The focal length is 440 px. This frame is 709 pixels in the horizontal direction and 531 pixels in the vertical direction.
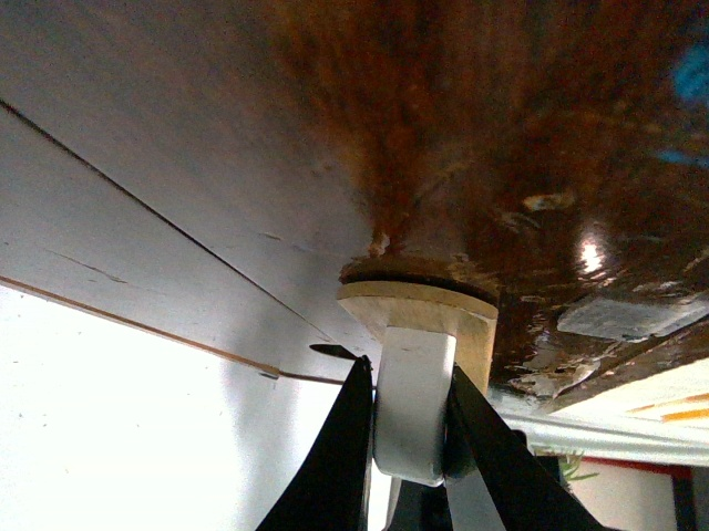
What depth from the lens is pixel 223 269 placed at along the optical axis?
0.294 ft

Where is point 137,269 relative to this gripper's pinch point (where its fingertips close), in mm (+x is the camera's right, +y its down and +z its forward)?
(-59, -22, 0)

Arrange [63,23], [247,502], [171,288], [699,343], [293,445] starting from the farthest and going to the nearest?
[293,445]
[247,502]
[171,288]
[699,343]
[63,23]

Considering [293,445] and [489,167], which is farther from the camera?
[293,445]

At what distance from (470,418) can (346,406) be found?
0.88 inches

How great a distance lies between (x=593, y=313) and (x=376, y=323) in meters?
0.038

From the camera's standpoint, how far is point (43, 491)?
17.7 centimetres

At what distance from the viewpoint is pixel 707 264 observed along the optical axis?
0.161 ft

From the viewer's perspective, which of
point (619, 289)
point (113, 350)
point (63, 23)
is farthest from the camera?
point (113, 350)

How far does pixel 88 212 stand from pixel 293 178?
44 mm

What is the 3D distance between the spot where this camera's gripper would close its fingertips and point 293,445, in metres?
0.340

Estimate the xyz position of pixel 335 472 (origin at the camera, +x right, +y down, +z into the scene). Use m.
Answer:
(-0.003, 0.030, 0.066)

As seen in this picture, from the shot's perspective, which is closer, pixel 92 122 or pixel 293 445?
pixel 92 122

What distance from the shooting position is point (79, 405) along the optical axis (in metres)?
0.189

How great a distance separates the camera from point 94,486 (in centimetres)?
20.0

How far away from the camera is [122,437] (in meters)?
0.213

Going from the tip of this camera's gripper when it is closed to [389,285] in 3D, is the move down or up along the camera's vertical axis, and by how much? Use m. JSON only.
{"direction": "up", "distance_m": 0.019}

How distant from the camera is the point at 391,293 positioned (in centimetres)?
7.2

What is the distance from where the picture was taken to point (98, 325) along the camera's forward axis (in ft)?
0.641

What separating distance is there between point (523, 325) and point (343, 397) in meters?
0.037

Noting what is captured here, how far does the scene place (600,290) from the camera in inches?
2.47

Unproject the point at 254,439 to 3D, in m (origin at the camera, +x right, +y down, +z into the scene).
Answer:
(-0.076, 0.128, 0.337)

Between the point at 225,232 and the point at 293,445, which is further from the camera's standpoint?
the point at 293,445

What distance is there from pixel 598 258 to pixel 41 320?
0.634ft

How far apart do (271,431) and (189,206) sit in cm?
33.7

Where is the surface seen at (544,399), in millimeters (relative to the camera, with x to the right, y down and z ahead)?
(84, 57, 195)

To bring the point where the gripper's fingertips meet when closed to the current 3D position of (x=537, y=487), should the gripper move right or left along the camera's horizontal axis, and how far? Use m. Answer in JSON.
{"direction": "right", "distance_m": 0.018}
